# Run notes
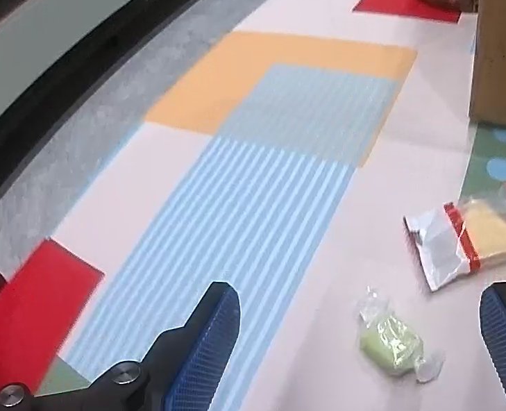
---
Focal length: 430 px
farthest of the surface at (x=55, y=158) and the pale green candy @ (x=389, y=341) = The surface at (x=55, y=158).
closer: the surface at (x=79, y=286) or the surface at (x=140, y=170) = The surface at (x=79, y=286).
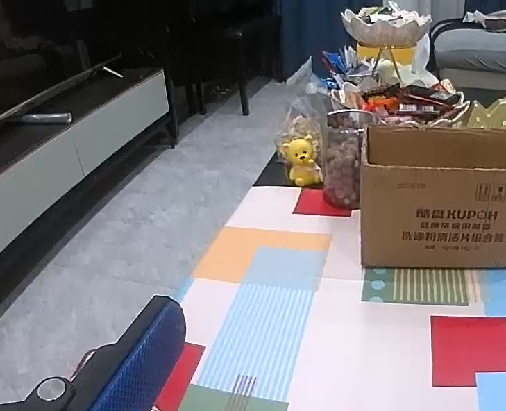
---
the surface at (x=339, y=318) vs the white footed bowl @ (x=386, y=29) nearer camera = The surface at (x=339, y=318).
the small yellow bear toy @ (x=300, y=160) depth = 29.8 inches.
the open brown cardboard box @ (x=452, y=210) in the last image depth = 18.7 inches.
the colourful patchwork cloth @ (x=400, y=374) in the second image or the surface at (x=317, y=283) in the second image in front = The colourful patchwork cloth @ (x=400, y=374) in the second image.
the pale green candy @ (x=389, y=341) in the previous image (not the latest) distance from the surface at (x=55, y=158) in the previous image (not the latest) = 43.4 inches.
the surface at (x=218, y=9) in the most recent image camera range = 79.6 inches.
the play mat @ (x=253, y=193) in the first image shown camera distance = 9.5 inches.
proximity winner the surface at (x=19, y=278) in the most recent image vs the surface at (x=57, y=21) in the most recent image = The surface at (x=19, y=278) in the most recent image.
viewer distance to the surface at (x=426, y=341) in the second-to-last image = 6.4 inches.
